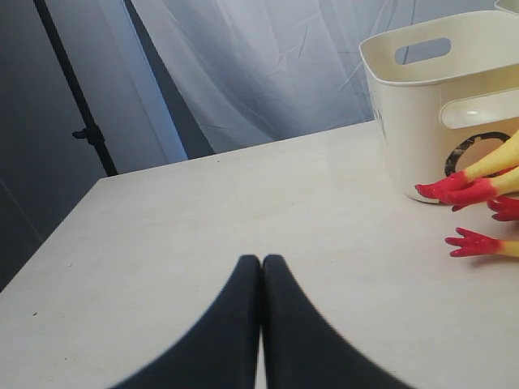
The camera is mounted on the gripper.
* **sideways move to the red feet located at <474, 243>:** 17.9 centimetres right.
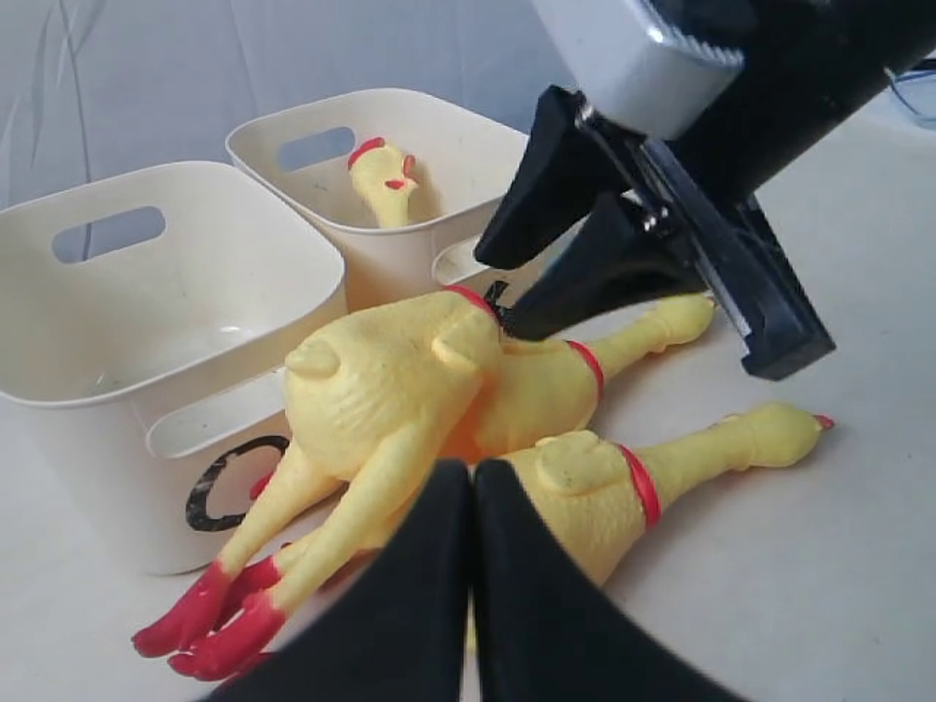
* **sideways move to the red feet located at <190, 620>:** 11.4 centimetres left.
